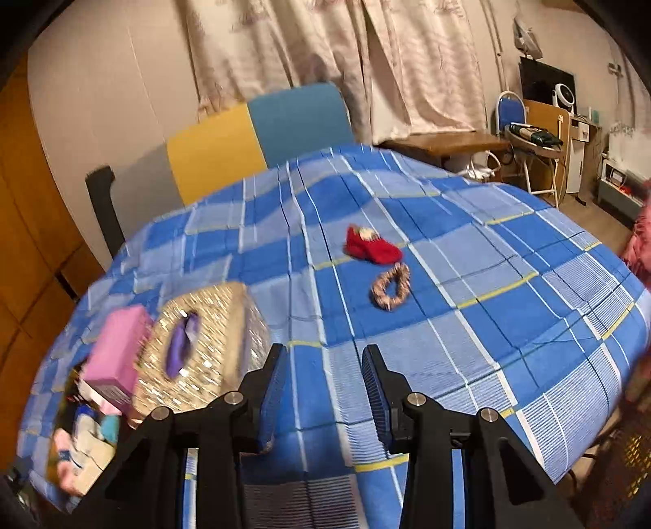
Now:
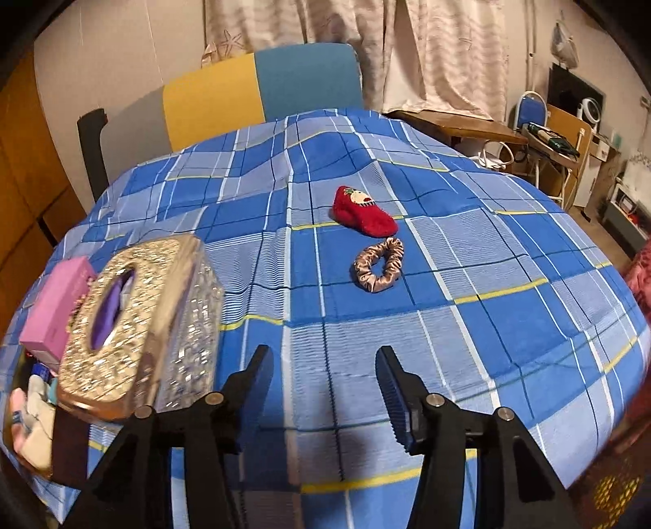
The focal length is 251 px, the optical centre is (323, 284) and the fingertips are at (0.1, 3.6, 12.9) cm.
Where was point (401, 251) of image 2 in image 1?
[408, 273]
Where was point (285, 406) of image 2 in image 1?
[334, 407]
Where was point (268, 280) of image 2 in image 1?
[302, 313]
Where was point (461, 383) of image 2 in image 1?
[470, 369]
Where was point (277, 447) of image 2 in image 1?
[331, 439]
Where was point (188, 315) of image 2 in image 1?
[250, 345]
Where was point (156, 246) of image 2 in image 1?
[209, 293]
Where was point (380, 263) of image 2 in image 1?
[392, 286]
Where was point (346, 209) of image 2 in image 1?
[357, 245]
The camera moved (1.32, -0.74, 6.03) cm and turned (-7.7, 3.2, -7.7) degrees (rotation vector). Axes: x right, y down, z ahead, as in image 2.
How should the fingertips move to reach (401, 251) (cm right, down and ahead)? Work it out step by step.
In image 1: (408, 273)
Lens distortion: small
Without the rotation = (408, 273) rotated by (7.7, -3.2, 7.7) degrees = (397, 250)
Shift in x = 397 - 401 = -4 px, too small to triangulate
Depth ≈ 28.0 cm
Right of the camera ≈ 9.1 cm
Down from the camera ≈ -3.8 cm
From the fingertips = (right, down, depth) - fingertips = (9.1, -3.8, 28.0) - (0.1, 3.6, 12.9) = (9.0, -7.4, 15.1) cm
Is that point where the fingertips would close? no
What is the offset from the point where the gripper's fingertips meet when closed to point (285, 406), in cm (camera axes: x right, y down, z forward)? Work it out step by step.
In image 1: (334, 407)
Lens distortion: small
Without the rotation = (334, 407) rotated by (7.7, -3.2, 7.7) degrees = (306, 367)
Shift in y = 367 - 406 = -39 px
Pixels from centre = 367 - 284 = 83 px
Depth = (focal length × move down - pixels from centre × move ahead) / shift = (251 × (-0.74) - 83 × 6.03) / (-39) = (-185.74 - 500.49) / (-39) = -686.23 / (-39) = 17.6 cm
Right of the camera ≈ -2.9 cm
Down from the camera ≈ 9.4 cm
From the fingertips = (right, down, depth) - fingertips = (-2.9, 9.4, 17.6) - (0.1, 3.6, 12.9) = (-3.0, 5.8, 4.7) cm
Is that point where the fingertips would close? no
